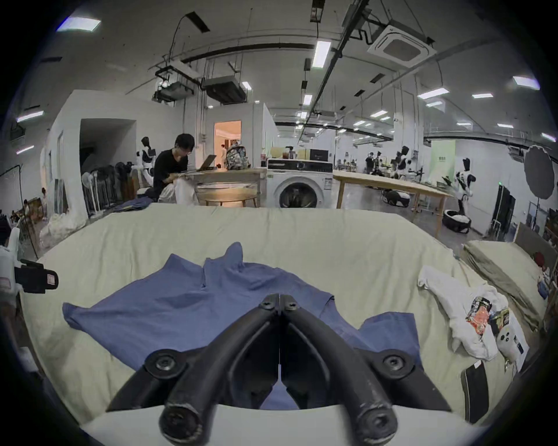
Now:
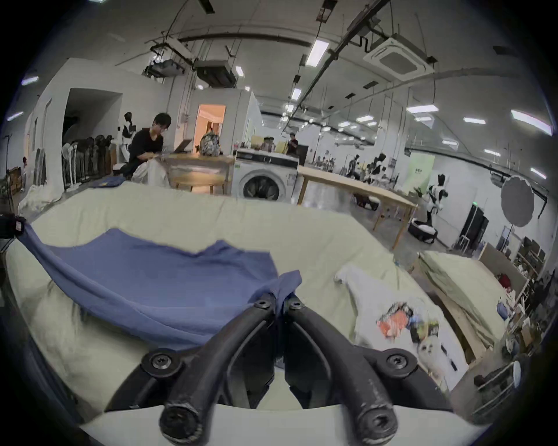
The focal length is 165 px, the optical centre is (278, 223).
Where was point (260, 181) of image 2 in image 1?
[293, 191]
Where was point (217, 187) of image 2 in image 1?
[249, 201]
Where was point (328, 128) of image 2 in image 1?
[343, 129]
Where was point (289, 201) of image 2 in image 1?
[328, 206]
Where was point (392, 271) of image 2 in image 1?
[458, 267]
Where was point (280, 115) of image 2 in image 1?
[294, 123]
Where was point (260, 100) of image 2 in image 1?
[273, 111]
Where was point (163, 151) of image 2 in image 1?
[189, 170]
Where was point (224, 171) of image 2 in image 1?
[255, 183]
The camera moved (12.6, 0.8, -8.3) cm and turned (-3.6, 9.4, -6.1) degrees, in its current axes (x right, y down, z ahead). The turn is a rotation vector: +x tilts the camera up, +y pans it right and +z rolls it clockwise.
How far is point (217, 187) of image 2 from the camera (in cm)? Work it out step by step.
Match in image 1: (249, 201)
Lens distortion: small
Corrected for the turn = (249, 201) rotated by (3.6, -9.4, 6.1) degrees = (223, 185)
Shift in x = 223 - 217 = 6 px, too small to triangulate
Depth ≈ 178.6 cm
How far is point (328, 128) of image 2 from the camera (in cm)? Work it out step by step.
Match in image 1: (343, 129)
Lens distortion: too large to triangulate
Depth ≈ 692.5 cm
